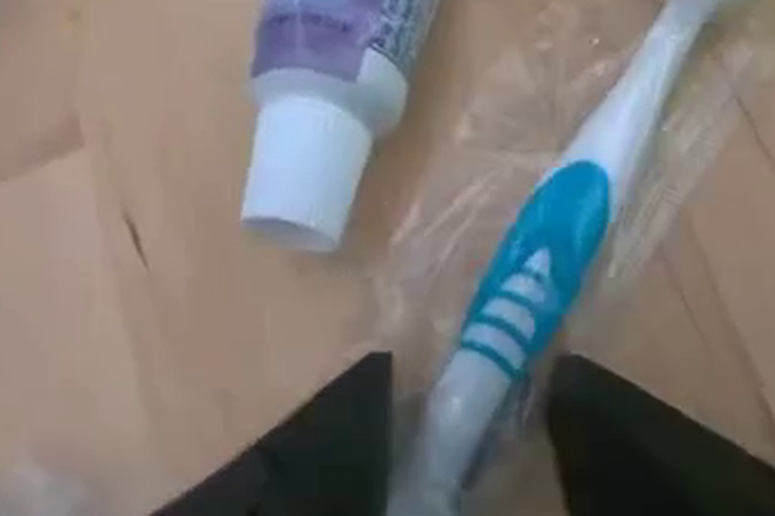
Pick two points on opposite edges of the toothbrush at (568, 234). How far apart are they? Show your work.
Real span ~ 1.1 cm
Opposite edges: (522, 209), (596, 250)
Span in the image = sqrt((596 - 522)**2 + (250 - 209)**2) = 85 px
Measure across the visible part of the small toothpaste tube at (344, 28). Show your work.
Real span ~ 2.1 cm
Opposite edges: (265, 2), (417, 52)
Span in the image = sqrt((417 - 265)**2 + (52 - 2)**2) = 160 px
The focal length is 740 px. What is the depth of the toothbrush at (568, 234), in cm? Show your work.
Depth = focal length * real span / span in the image = 740 * 1.1 / 85 = 9.6 cm
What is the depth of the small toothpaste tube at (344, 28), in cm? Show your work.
Depth = focal length * real span / span in the image = 740 * 2.1 / 160 = 9.7 cm
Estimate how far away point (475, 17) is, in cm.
11.0
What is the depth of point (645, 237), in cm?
10.5
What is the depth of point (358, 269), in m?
0.106
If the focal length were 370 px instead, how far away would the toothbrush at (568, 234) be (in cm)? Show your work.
Depth = focal length * real span / span in the image = 370 * 1.1 / 85 = 4.8 cm
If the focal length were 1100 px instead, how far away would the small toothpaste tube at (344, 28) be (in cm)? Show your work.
Depth = focal length * real span / span in the image = 1100 * 2.1 / 160 = 14.4 cm
